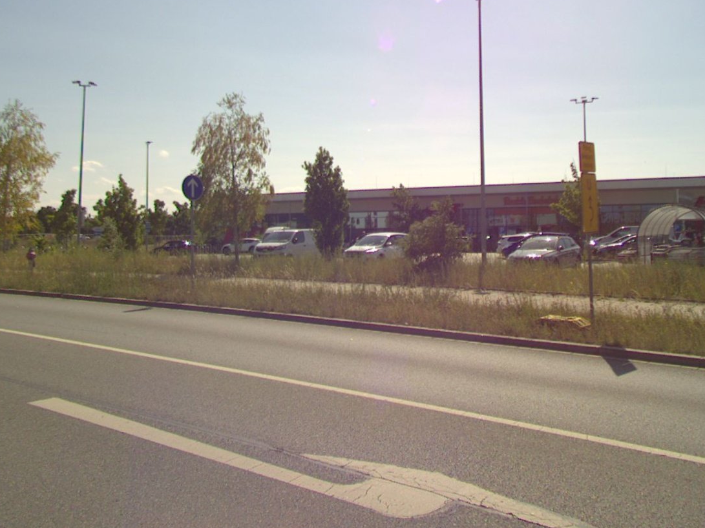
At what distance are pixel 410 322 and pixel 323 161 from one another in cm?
1822

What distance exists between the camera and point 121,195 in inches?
1348

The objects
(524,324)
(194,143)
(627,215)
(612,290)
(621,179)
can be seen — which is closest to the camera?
(524,324)

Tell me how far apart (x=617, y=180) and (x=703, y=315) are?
52485mm

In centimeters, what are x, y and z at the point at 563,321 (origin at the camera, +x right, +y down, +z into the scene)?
(317, 82, 982)

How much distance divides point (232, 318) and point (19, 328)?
343cm

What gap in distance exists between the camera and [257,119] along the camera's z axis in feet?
79.4

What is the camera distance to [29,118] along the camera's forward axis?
104ft

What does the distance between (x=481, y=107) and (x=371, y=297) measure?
13.5 meters

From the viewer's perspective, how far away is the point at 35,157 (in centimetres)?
3157

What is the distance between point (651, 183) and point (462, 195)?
16930 millimetres

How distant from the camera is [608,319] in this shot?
10528 mm

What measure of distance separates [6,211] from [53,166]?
124 inches

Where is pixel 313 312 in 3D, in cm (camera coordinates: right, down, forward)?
(-73, 87, 1222)

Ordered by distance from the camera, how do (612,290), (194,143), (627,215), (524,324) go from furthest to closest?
(627,215) > (194,143) > (612,290) > (524,324)

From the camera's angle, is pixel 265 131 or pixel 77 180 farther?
pixel 77 180

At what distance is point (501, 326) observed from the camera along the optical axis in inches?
403

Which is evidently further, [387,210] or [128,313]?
[387,210]

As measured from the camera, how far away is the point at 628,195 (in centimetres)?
6245

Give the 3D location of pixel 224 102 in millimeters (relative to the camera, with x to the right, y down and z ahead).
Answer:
(-4586, -5618, 22659)

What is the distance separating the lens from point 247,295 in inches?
558

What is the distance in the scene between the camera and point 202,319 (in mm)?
11676

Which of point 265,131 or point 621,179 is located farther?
point 621,179
